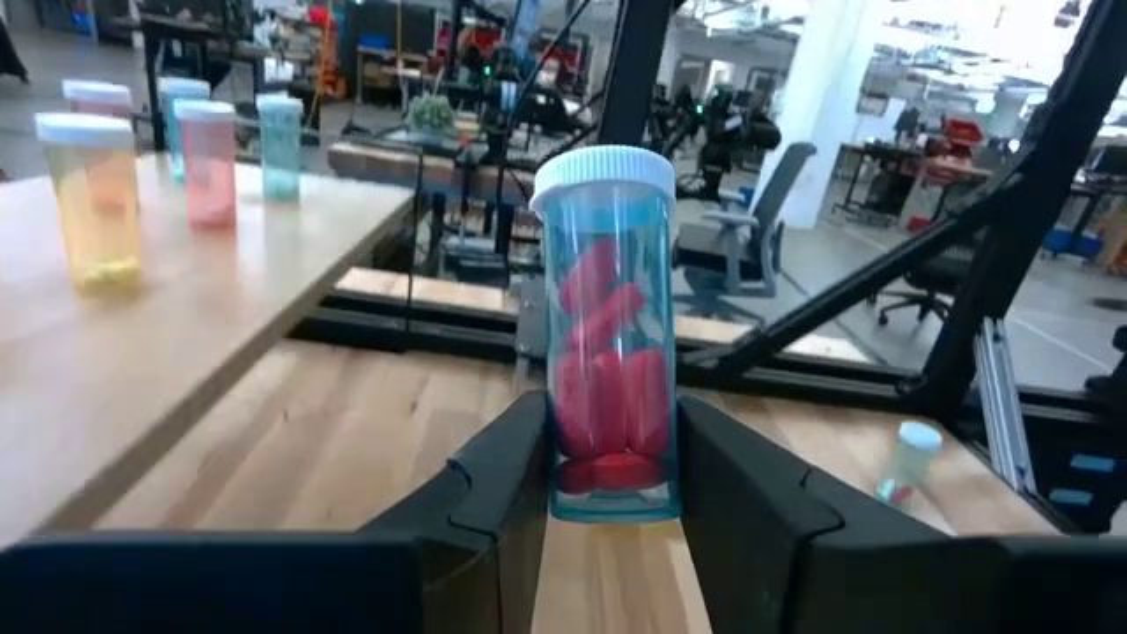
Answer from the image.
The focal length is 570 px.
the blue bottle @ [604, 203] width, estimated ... 21 mm
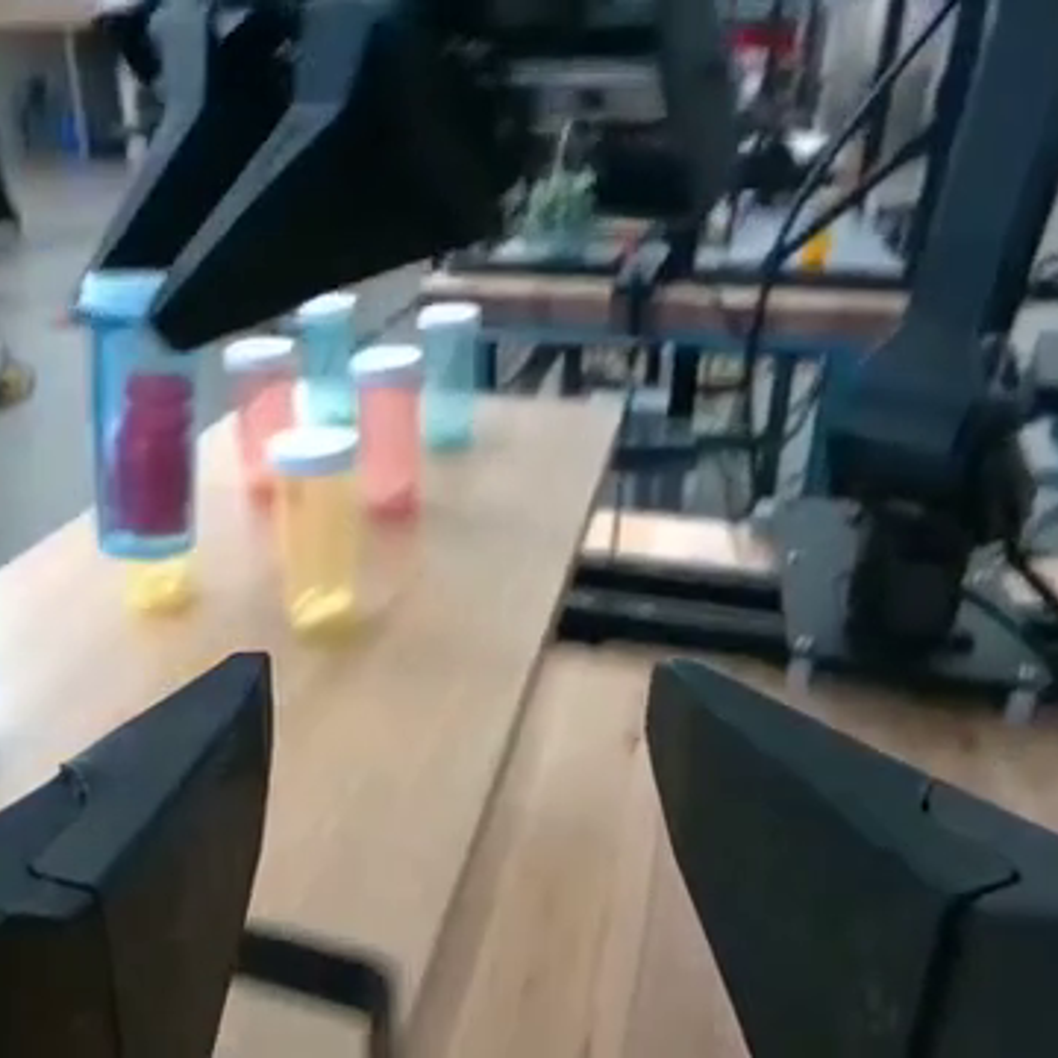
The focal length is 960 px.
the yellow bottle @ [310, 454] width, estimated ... 24 mm
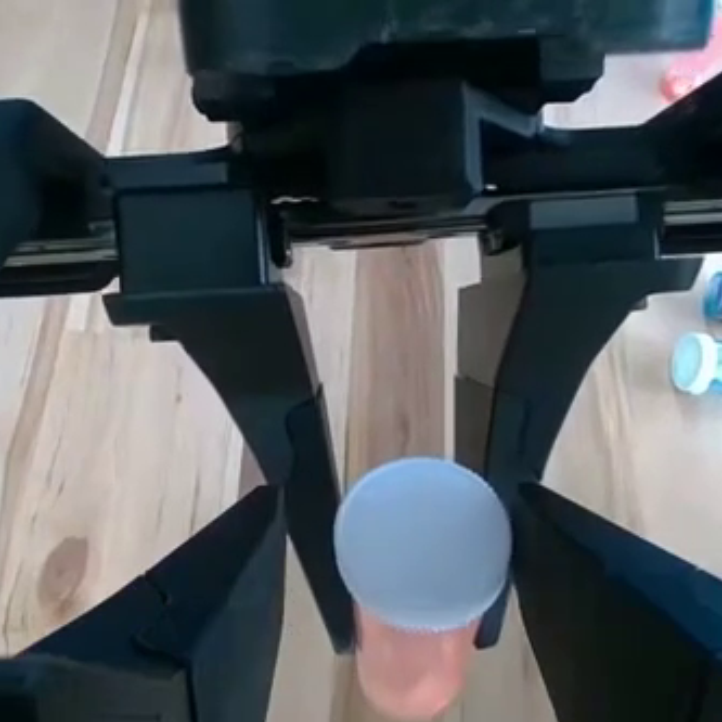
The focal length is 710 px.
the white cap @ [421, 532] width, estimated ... 25 mm
